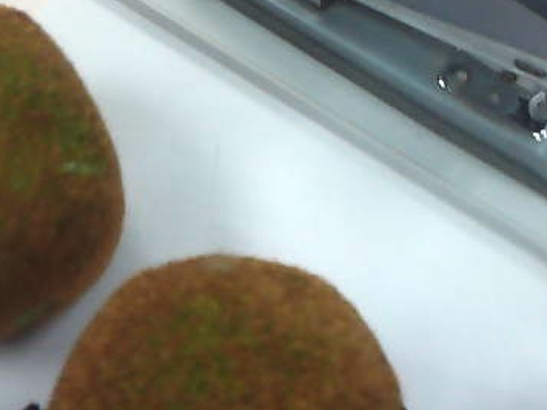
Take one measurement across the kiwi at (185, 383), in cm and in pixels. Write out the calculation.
Physical size ≈ 4.2 cm
Opposite edges: (57, 383), (398, 383)
Size in the image = 398 − 57 = 341 px
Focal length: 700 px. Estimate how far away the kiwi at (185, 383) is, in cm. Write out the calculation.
Depth = focal length × physical size / size in the image = 700 × 4.2 / 341 = 8.6 cm
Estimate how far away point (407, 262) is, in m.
0.170
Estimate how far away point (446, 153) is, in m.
0.180
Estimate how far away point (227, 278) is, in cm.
9.0
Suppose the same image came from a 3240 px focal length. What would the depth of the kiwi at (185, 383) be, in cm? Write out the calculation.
Depth = focal length × physical size / size in the image = 3240 × 4.2 / 341 = 39.9 cm
